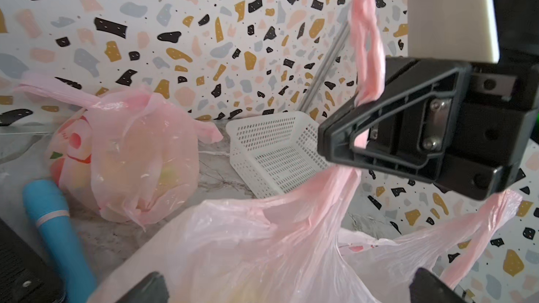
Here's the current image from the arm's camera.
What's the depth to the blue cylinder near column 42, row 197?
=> about 35.4 centimetres
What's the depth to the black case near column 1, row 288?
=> about 25.8 centimetres
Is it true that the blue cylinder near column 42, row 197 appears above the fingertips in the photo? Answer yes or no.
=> yes
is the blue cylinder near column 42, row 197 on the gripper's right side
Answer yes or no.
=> no
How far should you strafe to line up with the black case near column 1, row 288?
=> left 30.3 centimetres
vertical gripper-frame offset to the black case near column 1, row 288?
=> down 15.6 centimetres
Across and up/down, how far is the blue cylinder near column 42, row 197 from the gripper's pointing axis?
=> left 35.5 centimetres, down 13.6 centimetres
